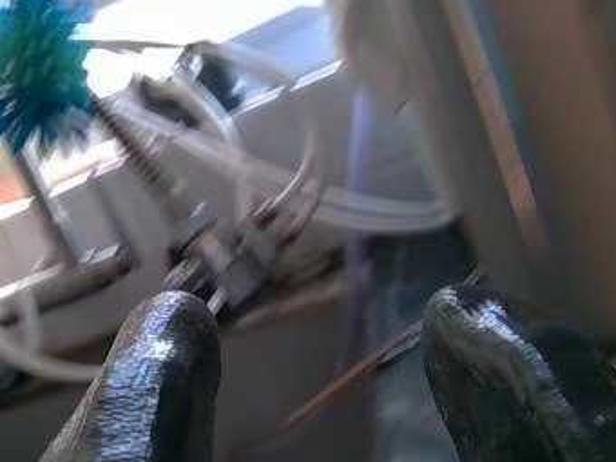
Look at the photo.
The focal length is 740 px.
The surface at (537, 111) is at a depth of 9 inches.
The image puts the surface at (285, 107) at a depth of 21 inches.
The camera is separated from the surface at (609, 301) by 10 inches.
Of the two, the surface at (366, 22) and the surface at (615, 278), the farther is the surface at (366, 22).
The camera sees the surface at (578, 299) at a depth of 10 inches.
